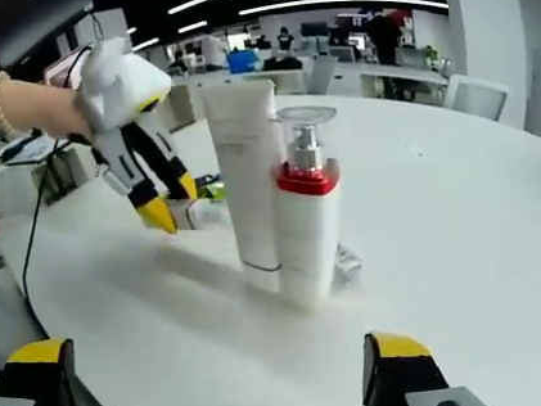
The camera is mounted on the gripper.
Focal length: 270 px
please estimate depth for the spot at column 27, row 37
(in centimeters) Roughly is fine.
46 cm

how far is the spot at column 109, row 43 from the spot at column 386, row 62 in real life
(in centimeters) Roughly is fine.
403 cm

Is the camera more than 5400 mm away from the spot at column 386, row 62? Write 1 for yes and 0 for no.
0

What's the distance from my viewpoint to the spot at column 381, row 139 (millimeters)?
590 mm

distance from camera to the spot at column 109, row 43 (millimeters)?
173 mm

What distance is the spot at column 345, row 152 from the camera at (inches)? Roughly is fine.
21 in

